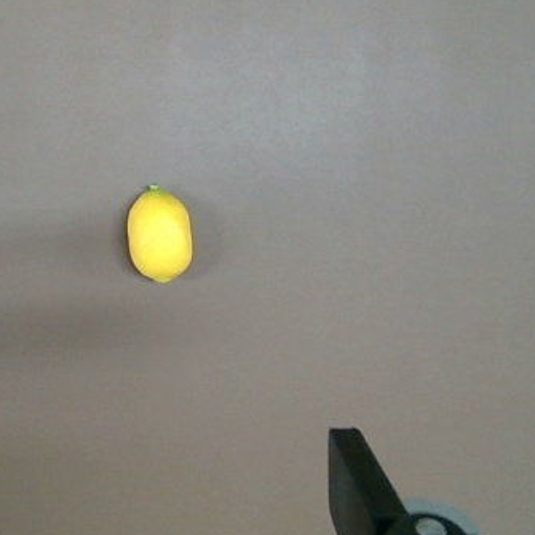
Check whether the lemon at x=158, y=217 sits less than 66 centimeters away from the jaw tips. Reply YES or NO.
YES
